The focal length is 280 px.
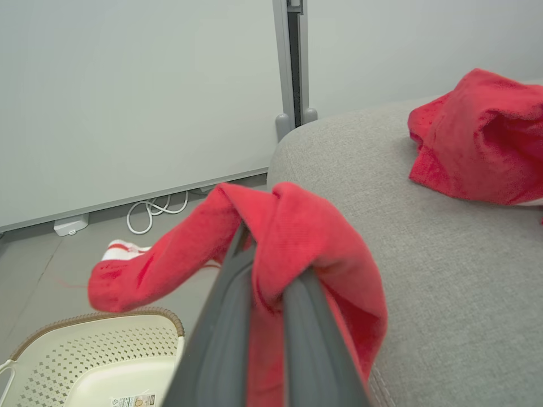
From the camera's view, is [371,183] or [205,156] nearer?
[371,183]

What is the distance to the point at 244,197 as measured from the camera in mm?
91

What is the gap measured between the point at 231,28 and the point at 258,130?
0.257 m

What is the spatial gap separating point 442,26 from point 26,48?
0.962 meters

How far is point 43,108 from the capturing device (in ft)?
2.064

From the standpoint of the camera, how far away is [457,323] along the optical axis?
0.192 m

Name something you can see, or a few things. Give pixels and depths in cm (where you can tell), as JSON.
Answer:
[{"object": "shorts", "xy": [306, 237]}, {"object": "cream basket", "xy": [96, 350], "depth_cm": 50.1}, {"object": "jersey", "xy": [520, 135], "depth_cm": 19.1}]

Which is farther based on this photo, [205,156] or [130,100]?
[205,156]

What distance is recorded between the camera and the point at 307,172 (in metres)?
0.372

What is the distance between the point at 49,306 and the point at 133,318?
1.255 feet

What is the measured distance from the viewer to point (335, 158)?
1.201 feet

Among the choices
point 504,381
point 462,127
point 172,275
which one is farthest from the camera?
point 462,127

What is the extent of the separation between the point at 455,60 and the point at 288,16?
0.483m

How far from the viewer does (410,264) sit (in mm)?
231

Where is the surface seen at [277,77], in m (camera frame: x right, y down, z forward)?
(0.014, -0.319, 0.694)

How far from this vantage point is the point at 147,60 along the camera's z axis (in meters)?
0.613

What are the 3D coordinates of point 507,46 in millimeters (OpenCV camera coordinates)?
(653, -437, 735)

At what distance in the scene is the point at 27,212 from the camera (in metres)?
0.792
